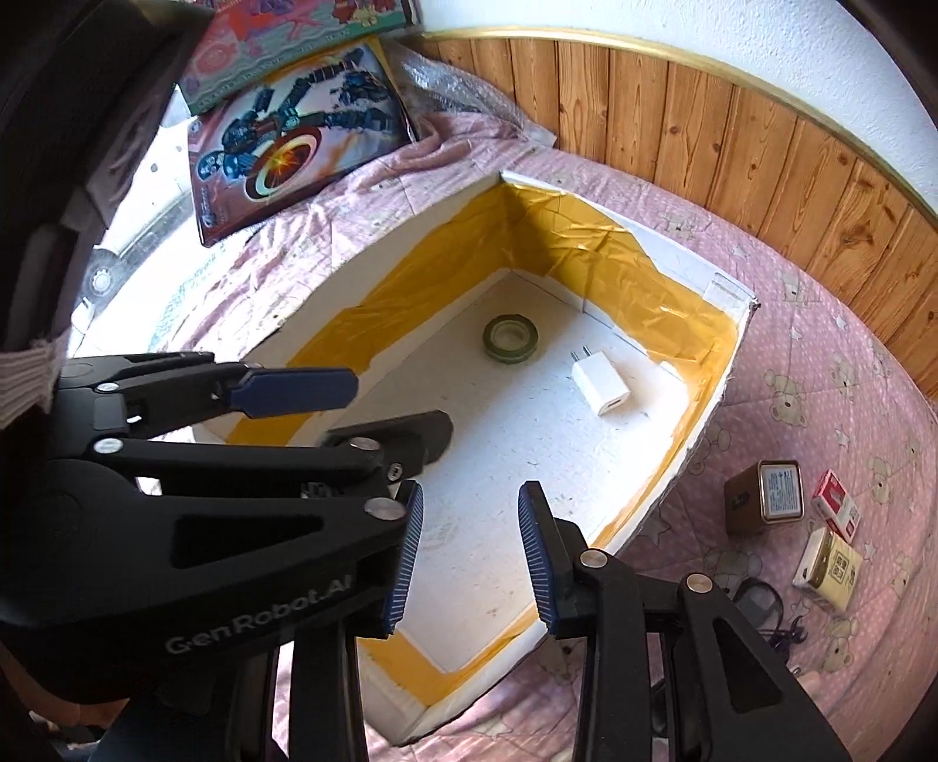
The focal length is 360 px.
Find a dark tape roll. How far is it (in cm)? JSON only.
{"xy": [510, 339], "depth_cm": 31.2}
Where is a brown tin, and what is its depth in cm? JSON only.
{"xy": [764, 497], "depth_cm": 17.6}
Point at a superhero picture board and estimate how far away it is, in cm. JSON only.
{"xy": [292, 134], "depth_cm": 45.8}
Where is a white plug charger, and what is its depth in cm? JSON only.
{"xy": [604, 386], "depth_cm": 26.2}
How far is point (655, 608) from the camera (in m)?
0.063
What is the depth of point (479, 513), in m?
0.250
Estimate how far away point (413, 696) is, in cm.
12.5
